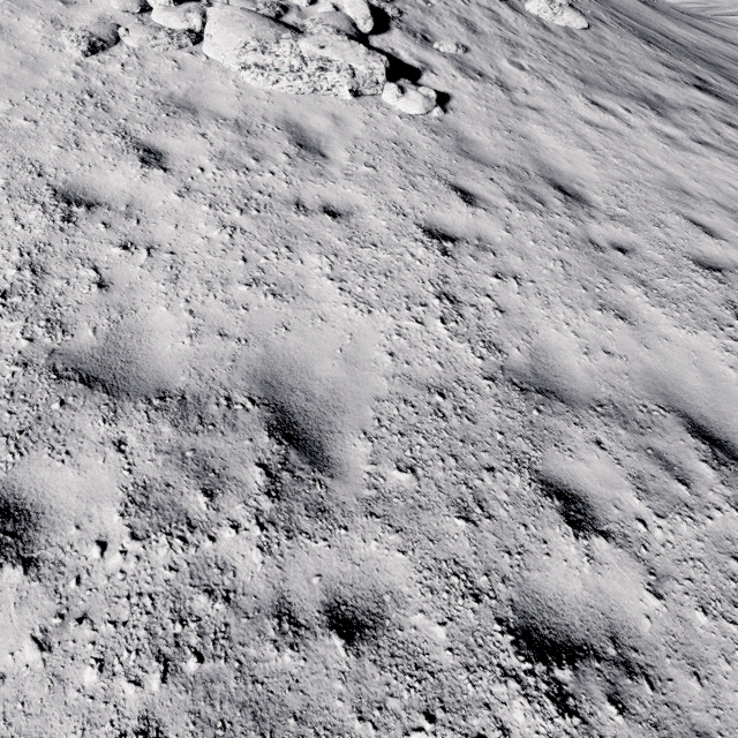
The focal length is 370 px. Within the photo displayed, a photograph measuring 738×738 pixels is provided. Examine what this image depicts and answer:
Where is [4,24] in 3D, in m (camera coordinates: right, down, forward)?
(-5.18, -4.88, 5.23)

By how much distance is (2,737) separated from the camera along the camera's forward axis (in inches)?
75.9

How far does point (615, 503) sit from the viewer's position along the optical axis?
317cm

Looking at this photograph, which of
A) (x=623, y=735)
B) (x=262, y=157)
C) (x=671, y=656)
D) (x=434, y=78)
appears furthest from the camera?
(x=434, y=78)

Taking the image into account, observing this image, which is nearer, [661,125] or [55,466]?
[55,466]

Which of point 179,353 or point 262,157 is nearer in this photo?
point 179,353

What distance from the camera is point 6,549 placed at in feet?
7.74

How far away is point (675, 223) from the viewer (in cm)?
592

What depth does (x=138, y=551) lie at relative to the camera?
2.46m

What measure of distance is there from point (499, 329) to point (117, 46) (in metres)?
6.96

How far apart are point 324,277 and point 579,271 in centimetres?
336

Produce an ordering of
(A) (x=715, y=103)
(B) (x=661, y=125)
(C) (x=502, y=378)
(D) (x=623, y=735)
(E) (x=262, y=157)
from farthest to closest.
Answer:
(A) (x=715, y=103)
(B) (x=661, y=125)
(E) (x=262, y=157)
(C) (x=502, y=378)
(D) (x=623, y=735)

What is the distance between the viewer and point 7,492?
8.30ft

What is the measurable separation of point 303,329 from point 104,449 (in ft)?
6.22

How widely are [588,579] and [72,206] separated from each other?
5.96 meters

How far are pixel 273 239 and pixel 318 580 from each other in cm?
343

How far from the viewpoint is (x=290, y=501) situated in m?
2.77

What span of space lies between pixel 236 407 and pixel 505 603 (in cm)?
252

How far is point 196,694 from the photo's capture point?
2123 millimetres

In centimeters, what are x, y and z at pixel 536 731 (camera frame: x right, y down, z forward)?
(102, 222, 225)

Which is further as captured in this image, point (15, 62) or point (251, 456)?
point (15, 62)

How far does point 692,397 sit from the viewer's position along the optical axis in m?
4.02

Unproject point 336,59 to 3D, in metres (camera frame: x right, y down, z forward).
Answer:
(-0.53, -5.01, 5.98)
